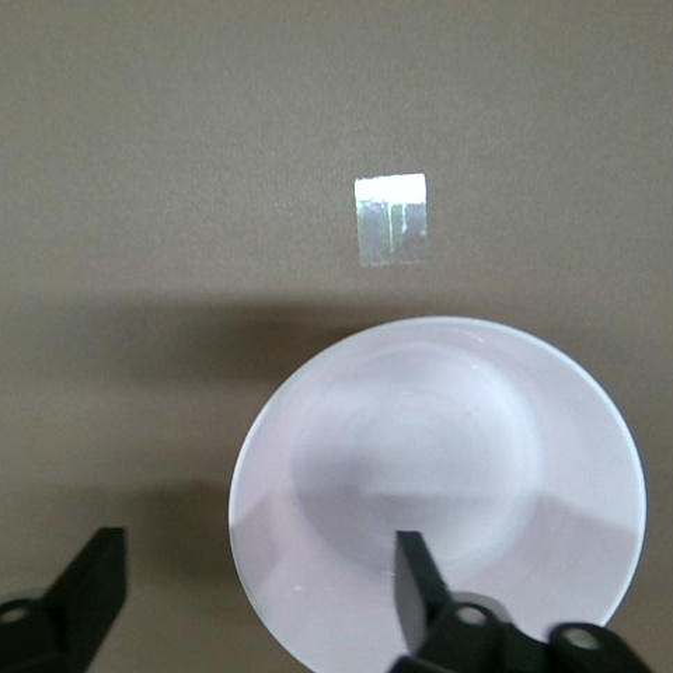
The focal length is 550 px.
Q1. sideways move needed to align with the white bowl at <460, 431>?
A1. 7.1 centimeters right.

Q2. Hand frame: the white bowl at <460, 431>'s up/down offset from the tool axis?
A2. Shift 2.7 centimeters up to line up.

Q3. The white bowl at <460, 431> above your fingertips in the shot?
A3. Yes.

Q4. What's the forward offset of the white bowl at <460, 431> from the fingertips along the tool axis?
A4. Looks like 3.7 centimeters.

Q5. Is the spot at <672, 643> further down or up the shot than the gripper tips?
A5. The spot at <672, 643> is further down in the shot.

